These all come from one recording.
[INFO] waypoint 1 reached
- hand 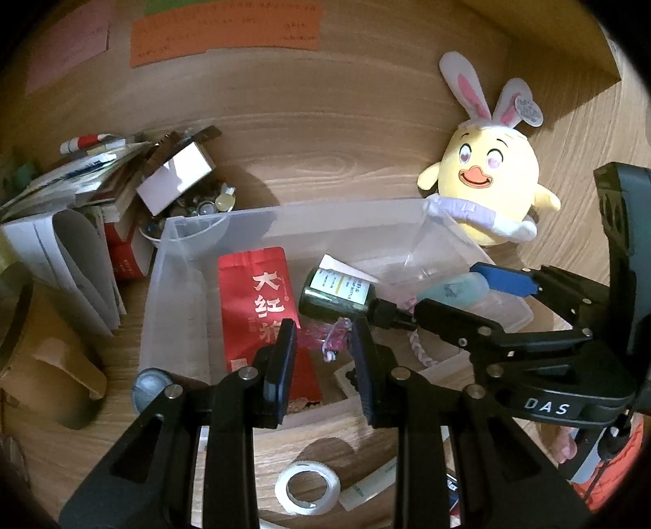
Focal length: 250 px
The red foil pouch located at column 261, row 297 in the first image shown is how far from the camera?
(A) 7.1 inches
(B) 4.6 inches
A
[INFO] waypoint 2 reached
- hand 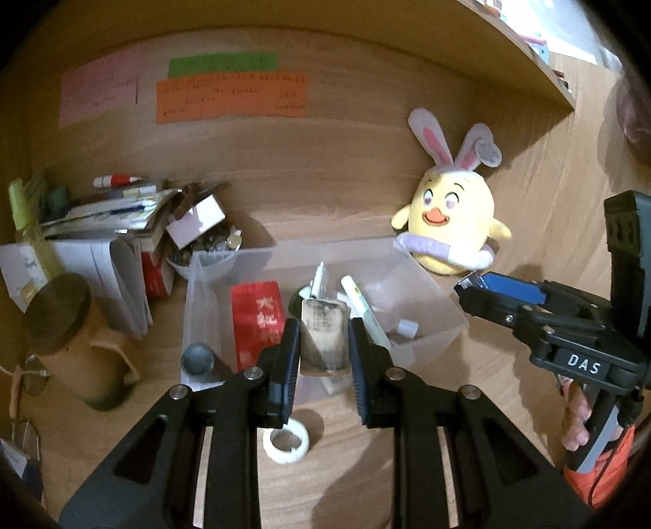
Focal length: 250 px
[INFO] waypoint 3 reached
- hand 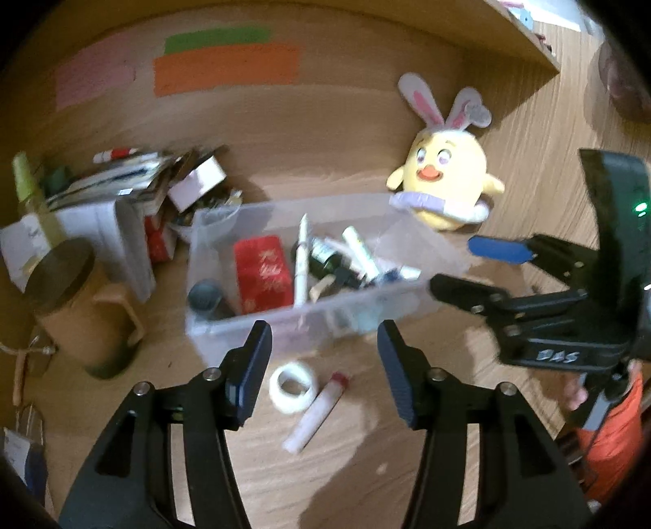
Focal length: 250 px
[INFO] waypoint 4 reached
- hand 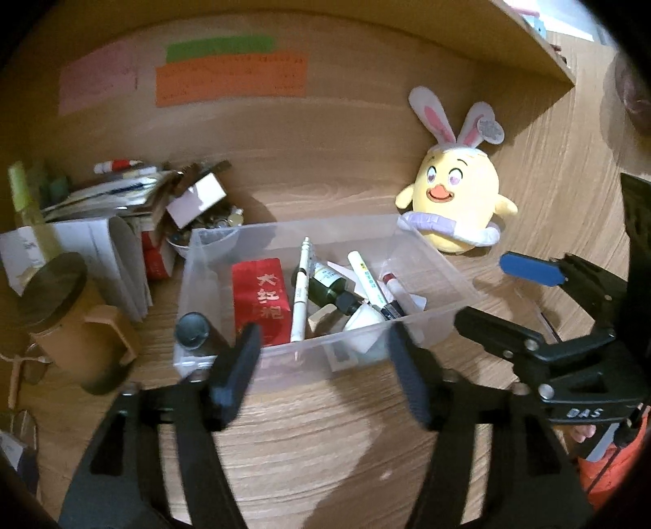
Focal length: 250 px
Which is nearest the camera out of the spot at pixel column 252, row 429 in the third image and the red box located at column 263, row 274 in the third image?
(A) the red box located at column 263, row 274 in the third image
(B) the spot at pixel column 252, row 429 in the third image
B
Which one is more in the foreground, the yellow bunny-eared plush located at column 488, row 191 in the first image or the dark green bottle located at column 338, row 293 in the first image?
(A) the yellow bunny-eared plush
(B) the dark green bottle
B
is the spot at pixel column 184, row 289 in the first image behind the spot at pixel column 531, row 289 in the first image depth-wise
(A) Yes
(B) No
A
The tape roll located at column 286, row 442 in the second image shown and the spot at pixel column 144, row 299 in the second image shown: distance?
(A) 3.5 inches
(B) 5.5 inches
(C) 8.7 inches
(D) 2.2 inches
C
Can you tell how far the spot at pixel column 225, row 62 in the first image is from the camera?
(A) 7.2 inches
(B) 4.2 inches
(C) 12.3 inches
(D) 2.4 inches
A
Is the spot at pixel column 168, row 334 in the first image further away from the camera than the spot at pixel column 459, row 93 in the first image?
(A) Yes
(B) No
B
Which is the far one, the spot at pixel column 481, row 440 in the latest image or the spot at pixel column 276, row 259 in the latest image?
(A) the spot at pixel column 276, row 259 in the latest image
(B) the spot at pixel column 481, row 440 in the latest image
A
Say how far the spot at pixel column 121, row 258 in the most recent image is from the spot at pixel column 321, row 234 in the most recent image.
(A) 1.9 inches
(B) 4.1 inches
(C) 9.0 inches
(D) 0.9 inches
C
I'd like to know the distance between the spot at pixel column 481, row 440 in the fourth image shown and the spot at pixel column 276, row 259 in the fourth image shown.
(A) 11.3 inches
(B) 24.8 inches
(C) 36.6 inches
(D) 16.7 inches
A
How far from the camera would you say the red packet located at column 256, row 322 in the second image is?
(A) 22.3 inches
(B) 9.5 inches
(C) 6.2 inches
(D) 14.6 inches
B
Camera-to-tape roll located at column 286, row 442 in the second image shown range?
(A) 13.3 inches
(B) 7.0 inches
B
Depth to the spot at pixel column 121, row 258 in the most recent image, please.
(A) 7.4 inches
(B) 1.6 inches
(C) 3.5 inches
A
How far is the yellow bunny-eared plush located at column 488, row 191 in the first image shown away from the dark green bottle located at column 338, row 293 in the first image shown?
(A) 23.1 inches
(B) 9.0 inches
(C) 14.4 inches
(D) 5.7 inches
B
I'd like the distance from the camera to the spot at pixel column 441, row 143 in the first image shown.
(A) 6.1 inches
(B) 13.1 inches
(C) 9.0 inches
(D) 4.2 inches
B
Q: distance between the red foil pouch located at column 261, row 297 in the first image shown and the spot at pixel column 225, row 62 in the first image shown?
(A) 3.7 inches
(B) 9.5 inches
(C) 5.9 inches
B
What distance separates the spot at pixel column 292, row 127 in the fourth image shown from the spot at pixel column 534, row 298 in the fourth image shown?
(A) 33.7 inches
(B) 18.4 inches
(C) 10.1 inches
B
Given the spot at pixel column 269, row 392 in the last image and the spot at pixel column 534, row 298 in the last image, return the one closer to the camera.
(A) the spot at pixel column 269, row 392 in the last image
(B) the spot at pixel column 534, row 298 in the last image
A
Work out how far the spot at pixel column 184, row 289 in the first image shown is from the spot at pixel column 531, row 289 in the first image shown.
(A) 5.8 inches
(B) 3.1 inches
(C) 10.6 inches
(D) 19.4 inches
C
